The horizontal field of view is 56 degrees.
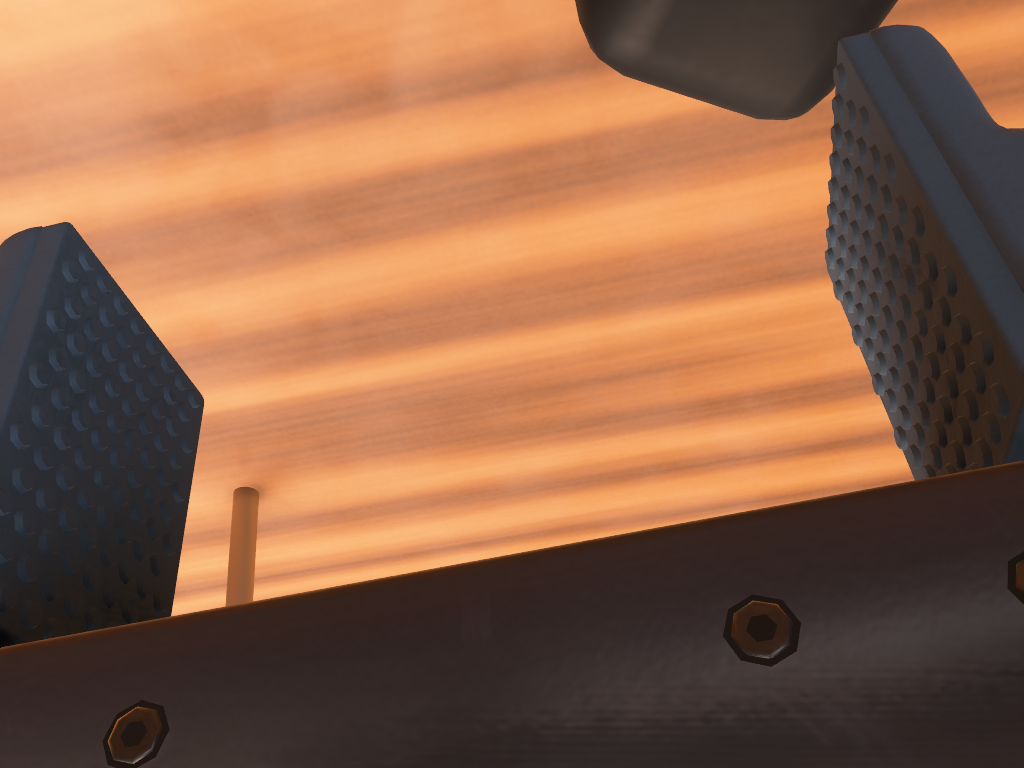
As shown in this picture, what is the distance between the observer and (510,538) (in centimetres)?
42.6

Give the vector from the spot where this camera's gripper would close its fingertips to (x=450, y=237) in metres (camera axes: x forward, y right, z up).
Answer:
(0.158, -0.013, 0.025)

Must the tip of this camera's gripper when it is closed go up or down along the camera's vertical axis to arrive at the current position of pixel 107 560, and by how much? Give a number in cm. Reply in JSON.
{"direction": "down", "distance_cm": 3.9}

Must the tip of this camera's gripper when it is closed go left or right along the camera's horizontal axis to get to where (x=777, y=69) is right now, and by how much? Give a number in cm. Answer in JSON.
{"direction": "right", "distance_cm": 4.6}

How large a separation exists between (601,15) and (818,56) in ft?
0.11

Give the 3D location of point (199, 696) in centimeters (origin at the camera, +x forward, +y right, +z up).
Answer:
(6.8, -2.2, -2.2)

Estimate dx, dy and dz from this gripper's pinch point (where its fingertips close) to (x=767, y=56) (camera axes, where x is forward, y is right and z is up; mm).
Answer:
(15, 44, 31)

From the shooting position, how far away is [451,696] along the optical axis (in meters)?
0.06

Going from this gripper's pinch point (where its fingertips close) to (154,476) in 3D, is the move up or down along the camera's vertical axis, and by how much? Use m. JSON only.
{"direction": "down", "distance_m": 0.031}

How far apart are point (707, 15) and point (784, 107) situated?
2.3cm

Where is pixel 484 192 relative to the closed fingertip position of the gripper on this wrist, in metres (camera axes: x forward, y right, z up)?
(0.146, -0.003, 0.036)

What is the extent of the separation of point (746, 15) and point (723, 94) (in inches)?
0.55

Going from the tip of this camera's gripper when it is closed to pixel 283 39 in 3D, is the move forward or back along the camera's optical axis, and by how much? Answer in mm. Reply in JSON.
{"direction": "forward", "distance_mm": 105}

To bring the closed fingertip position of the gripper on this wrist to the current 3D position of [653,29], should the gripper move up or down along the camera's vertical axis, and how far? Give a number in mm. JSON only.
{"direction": "up", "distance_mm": 33}

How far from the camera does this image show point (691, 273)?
306 millimetres

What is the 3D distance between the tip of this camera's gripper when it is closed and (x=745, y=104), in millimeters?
55

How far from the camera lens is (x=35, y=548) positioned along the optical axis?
0.333 ft

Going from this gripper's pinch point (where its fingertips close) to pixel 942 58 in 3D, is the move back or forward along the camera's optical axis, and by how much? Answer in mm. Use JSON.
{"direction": "back", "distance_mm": 27}

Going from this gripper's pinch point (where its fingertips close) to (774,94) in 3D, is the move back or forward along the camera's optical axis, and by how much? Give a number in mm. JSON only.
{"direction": "forward", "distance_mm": 21}

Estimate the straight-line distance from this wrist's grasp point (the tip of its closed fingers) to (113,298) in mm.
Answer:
48
